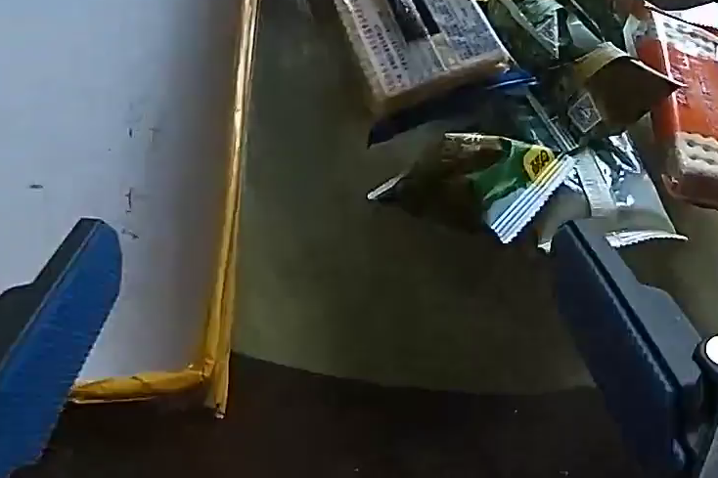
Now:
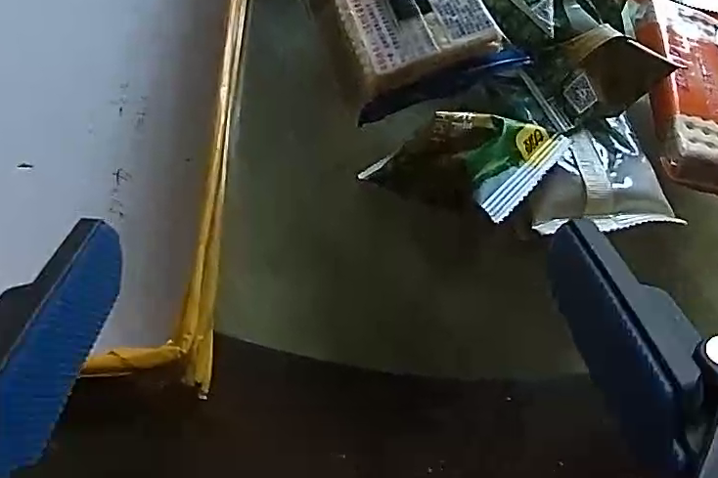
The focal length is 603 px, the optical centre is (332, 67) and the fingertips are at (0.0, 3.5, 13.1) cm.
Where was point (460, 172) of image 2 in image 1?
[469, 193]
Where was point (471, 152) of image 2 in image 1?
[480, 173]
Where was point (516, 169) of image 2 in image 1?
[523, 190]
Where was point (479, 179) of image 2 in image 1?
[488, 200]
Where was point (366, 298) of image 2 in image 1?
[376, 316]
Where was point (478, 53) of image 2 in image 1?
[486, 74]
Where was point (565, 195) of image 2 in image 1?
[570, 213]
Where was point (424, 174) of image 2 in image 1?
[434, 194]
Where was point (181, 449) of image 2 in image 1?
[199, 468]
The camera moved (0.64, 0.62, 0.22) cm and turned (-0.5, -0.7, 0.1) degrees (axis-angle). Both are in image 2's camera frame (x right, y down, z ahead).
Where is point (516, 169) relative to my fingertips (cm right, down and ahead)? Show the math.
Match in image 1: (523, 190)
Lens distortion: too large to triangulate
Depth by eye ≈ 18.9 cm
Right of the camera ≈ 6.0 cm
Down from the camera ≈ 3.3 cm
Offset = (right, down, depth) − fingertips = (6.0, 3.3, 18.9) − (0.0, 3.5, 13.1) = (6.0, -0.2, 5.8) cm
Between the fingers? no
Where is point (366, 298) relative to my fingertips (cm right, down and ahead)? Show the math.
Match in image 1: (376, 316)
Lens distortion: noticeable, but triangulation still works here
Without the rotation = (376, 316) rotated by (0.5, 0.7, -0.1) degrees = (384, 310)
Parallax in x = 384 − 366 = 18 px
Pixels from centre = 384 − 332 = 52 px
Depth = (focal length × move right − pixels from centre × move ahead) / parallax = (603 × 0.64 − 52 × 0.22) / 18 = (385.92 − 11.44) / 18 = 374.48 / 18 = 20.8 cm
Right of the camera ≈ 1.2 cm
Down from the camera ≈ 8.4 cm
Offset = (right, down, depth) − fingertips = (1.2, 8.4, 20.8) − (0.0, 3.5, 13.1) = (1.2, 4.9, 7.7) cm
Between the fingers? no
